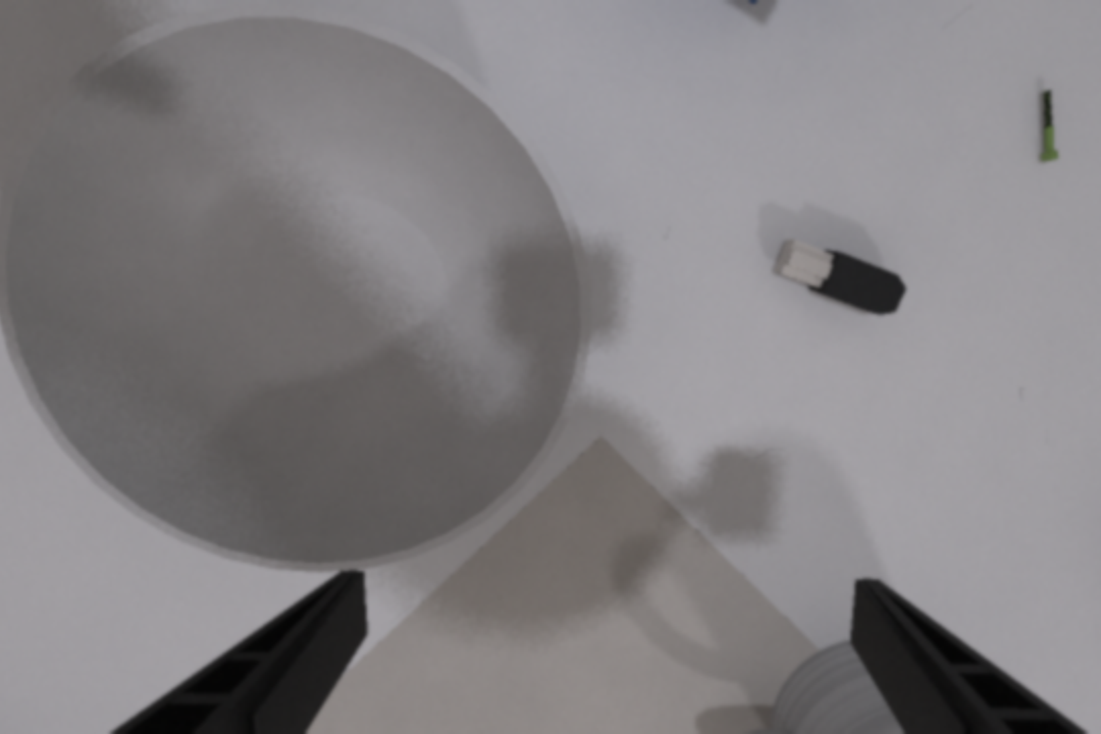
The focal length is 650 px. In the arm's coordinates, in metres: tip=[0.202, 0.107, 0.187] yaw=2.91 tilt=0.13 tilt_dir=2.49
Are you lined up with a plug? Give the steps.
Plug: pixel (843, 278)
Going straight down, the gripper lands at: (571, 420)
Offset right in the image ≈ 0.090 m
Offset up in the image ≈ 0.052 m
Image right, in the arm's axes = (cos(yaw), sin(yaw)) = (cos(2.91), sin(2.91)) = (-0.973, 0.230)
Image up, in the arm's axes = (-sin(yaw), cos(yaw)) = (-0.230, -0.973)
Move = offset right × image right + offset up × image up = 0.090 × (-0.973, 0.230) + 0.052 × (-0.230, -0.973) = (-0.100, -0.030) m
New position = tip + move = (0.202, 0.107) + (-0.100, -0.030) = (0.102, 0.077) m
Distance to move = √((-0.100)² + (-0.030)²) = 0.104 m
Lined up (within 0.02 m)? 0.104 ≥ 0.02, so no
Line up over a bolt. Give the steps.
Bolt: pixel (1049, 129)
Going straight down, the gripper lands at: (571, 420)
Offset right in the image ≈ 0.165 m
Offset up in the image ≈ 0.102 m
Image right, in the arm's axes = (cos(yaw), sin(yaw)) = (cos(2.91), sin(2.91)) = (-0.973, 0.230)
Image up, in the arm's axes = (-sin(yaw), cos(yaw)) = (-0.230, -0.973)
Move = offset right × image right + offset up × image up = 0.165 × (-0.973, 0.230) + 0.102 × (-0.230, -0.973) = (-0.184, -0.061) m
New position = tip + move = (0.202, 0.107) + (-0.184, -0.061) = (0.018, 0.046) m
Distance to move = √((-0.184)² + (-0.061)²) = 0.194 m
Lined up before the move (within 0.02 m)? 0.194 ≥ 0.02, so no
